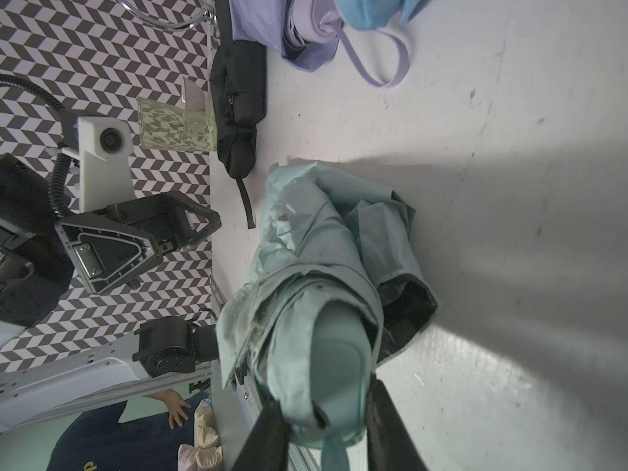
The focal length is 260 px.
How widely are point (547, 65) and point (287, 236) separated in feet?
0.343

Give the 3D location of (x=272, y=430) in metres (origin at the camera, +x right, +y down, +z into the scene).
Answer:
(-0.011, 0.049, 0.068)

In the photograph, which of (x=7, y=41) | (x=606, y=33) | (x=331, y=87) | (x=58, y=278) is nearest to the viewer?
(x=606, y=33)

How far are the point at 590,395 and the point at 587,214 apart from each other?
0.160 feet

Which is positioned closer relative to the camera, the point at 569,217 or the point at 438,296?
the point at 569,217

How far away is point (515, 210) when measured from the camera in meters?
0.092

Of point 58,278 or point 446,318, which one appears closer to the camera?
point 446,318

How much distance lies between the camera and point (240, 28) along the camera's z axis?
0.266m

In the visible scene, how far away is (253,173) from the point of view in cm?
33.1

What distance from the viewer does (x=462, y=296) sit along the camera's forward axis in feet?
0.355

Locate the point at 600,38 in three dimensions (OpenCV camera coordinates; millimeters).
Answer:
(78, -51, 76)

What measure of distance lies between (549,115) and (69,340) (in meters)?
0.893

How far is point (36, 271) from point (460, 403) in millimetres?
380

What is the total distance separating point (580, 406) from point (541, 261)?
0.041m

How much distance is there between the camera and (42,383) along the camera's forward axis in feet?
1.185

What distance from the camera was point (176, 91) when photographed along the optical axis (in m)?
0.647

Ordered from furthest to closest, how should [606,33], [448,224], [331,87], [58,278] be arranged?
1. [58,278]
2. [331,87]
3. [448,224]
4. [606,33]

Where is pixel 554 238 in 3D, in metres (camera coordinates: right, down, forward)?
(0.074, 0.001, 0.083)

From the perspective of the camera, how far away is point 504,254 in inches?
3.75

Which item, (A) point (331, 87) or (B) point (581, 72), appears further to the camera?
(A) point (331, 87)

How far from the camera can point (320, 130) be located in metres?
0.199

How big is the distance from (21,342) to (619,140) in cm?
93.7

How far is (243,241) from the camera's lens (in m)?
0.406
